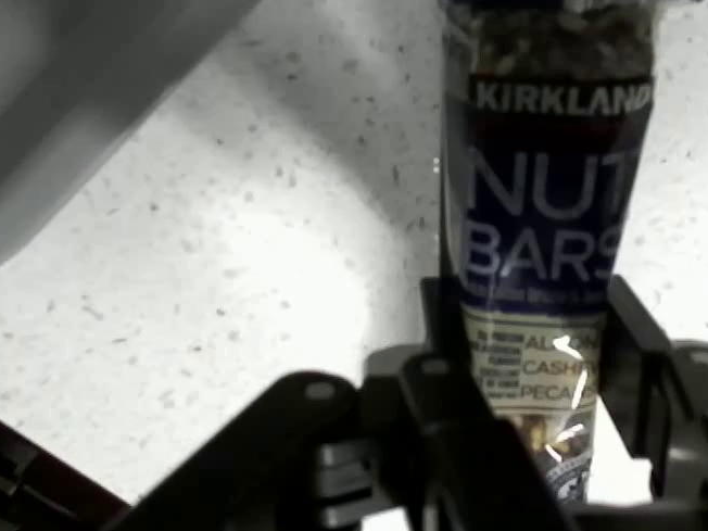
In this image, the depth of the spot at 394,131 is roughly 19 centimeters.
The estimated depth of the spot at 210,98 from the camera is 18 centimeters.
The distance from the camera to the spot at 251,253 is 20 centimeters.
Checking the spot at 364,212 against the spot at 621,303, the farther from the camera turns out to be the spot at 364,212.
Measured point to point, the spot at 394,131 and the spot at 621,303 are 7 centimeters apart.
The spot at 265,198 lies at roughly 19 centimeters from the camera.
The spot at 213,4 sits 15 centimeters from the camera.
